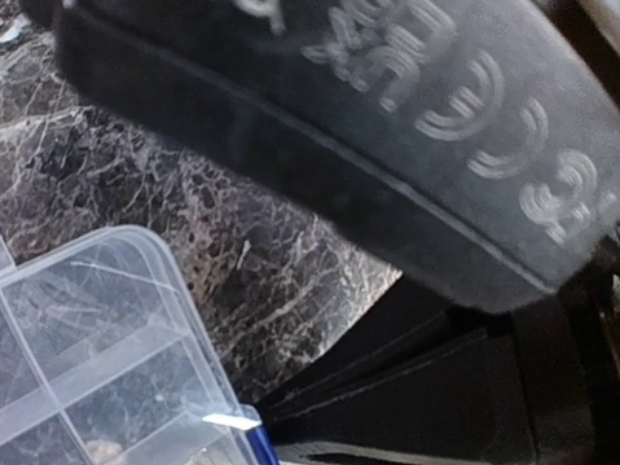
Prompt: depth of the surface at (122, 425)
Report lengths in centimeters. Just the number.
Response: 9.3

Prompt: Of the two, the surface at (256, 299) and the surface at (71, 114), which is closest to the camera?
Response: surface at (71, 114)

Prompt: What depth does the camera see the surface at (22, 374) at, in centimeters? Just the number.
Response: 7.9

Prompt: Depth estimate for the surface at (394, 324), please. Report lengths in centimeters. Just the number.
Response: 8.6

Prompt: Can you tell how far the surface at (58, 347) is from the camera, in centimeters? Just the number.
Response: 8.5

